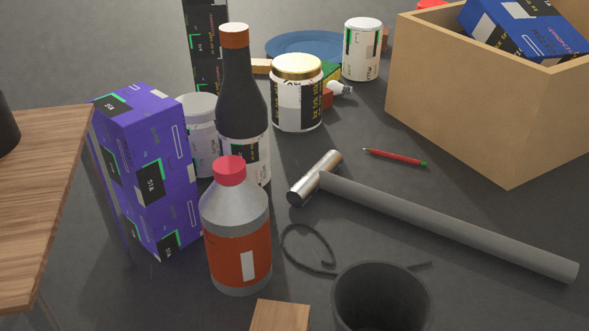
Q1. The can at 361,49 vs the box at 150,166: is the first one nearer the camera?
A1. no

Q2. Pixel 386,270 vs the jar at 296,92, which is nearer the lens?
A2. pixel 386,270

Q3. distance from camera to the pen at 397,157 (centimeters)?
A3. approximately 63.4 cm

